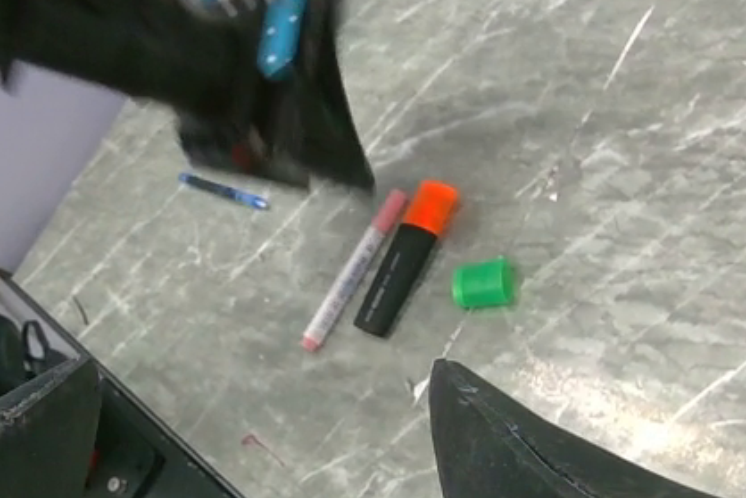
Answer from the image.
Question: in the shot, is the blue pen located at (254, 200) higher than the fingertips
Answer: yes

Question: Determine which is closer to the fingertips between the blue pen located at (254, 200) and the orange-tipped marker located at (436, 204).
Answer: orange-tipped marker

